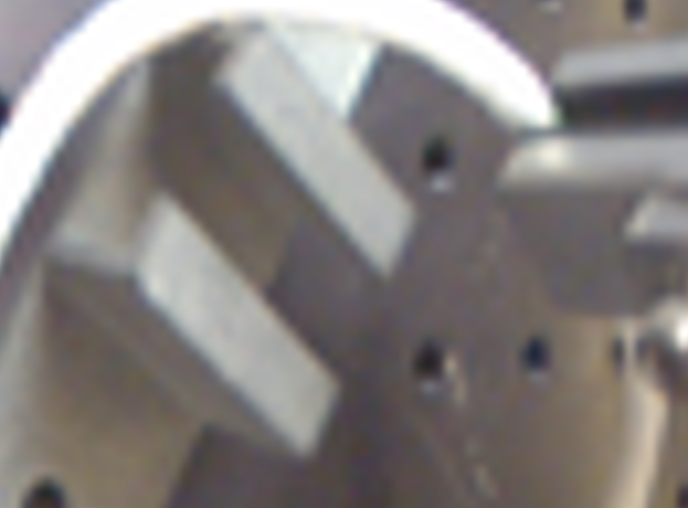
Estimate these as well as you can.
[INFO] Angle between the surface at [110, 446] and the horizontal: 1°
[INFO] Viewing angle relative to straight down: 38°
